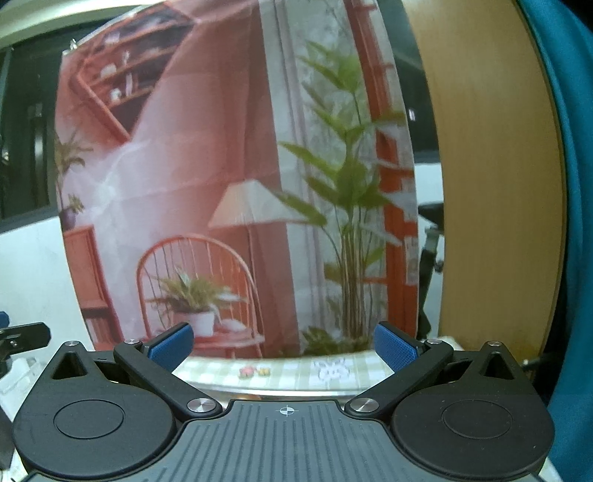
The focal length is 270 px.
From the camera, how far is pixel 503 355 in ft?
0.220

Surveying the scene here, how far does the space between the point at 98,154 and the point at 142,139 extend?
19.1cm

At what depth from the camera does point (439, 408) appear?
0.050 m

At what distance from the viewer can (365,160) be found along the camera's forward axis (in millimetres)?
712

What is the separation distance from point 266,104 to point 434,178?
881mm

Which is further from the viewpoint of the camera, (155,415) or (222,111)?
(222,111)

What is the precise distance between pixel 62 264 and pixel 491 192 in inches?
67.41

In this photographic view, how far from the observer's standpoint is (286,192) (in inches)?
29.35

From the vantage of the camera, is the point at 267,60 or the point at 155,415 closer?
the point at 155,415

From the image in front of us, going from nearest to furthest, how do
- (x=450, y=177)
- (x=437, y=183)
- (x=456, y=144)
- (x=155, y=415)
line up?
(x=155, y=415) < (x=456, y=144) < (x=450, y=177) < (x=437, y=183)

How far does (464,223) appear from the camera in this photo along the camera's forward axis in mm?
531

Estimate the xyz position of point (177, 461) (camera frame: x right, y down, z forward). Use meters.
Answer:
(-0.020, 0.038, 0.039)

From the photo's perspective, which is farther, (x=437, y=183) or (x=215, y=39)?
(x=437, y=183)

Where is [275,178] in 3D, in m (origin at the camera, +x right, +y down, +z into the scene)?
(-0.023, -0.220, 0.737)

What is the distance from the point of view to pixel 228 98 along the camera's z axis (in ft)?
2.258

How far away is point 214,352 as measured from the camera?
2.870ft

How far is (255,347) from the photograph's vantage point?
2.842ft

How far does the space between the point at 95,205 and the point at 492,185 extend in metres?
1.133

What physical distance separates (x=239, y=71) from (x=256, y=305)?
0.709 m

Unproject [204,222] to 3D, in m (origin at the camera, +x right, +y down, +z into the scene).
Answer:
(-0.229, -0.106, 0.776)

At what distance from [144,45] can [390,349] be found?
1.060 metres

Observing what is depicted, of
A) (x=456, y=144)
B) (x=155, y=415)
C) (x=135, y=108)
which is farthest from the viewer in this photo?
(x=135, y=108)

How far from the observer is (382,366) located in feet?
1.874
